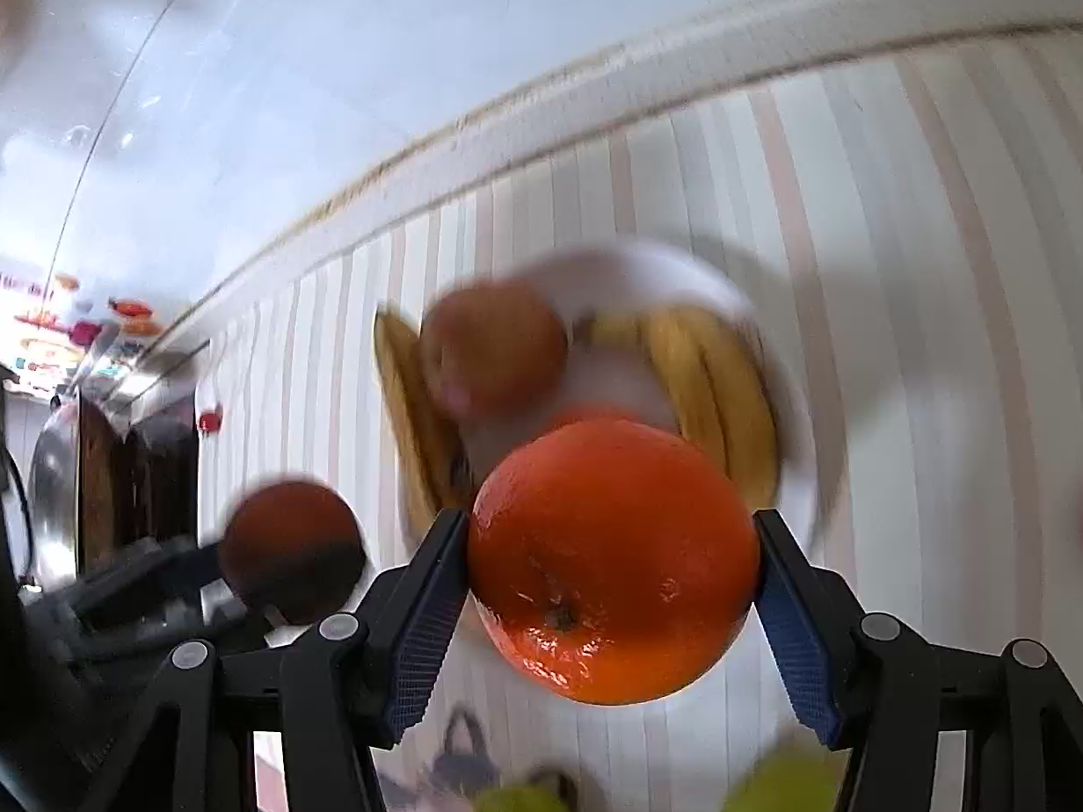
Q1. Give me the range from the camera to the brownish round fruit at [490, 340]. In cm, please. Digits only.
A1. 21.5

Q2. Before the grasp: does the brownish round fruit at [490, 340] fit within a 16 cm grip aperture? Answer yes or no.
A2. yes

